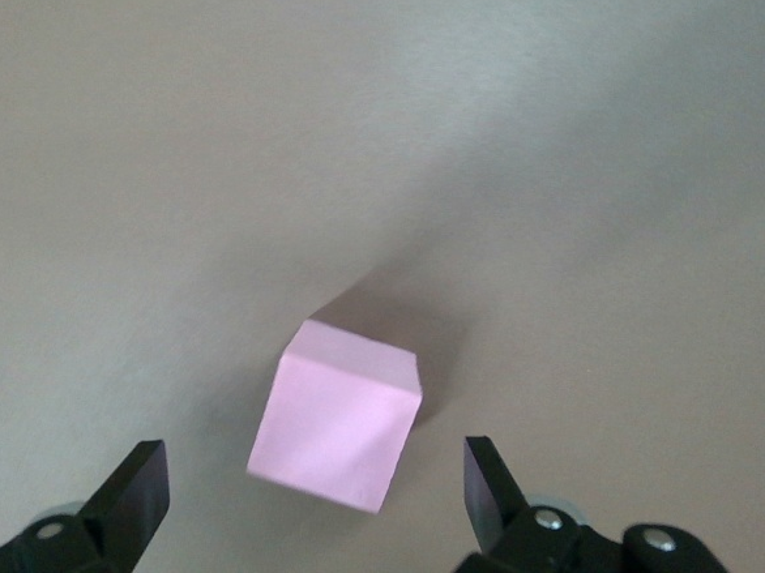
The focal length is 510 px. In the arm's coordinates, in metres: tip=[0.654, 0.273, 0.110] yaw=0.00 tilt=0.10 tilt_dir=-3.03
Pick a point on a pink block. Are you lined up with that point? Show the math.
Pink block: at (345, 397)
Where the gripper would land: (336, 387)
Offset right in the picture ≈ 0.004 m
Offset up in the picture ≈ -0.005 m
Picture right, in the arm's axes = (cos(yaw), sin(yaw)) = (cos(0.00), sin(0.00)) = (1.000, 0.000)
Picture up, in the arm's axes = (-sin(yaw), cos(yaw)) = (0.000, 1.000)
Move = offset right × picture right + offset up × picture up = 0.004 × (1.000, 0.000) + (-0.005) × (0.000, 1.000) = (0.004, -0.005) m
Goal = tip + move = (0.654, 0.273) + (0.004, -0.005) = (0.658, 0.268) m
Length of the move = √(0.004² + (-0.005)²) = 0.006 m
Lined up (within 0.02 m)? 0.006 < 0.02, so yes
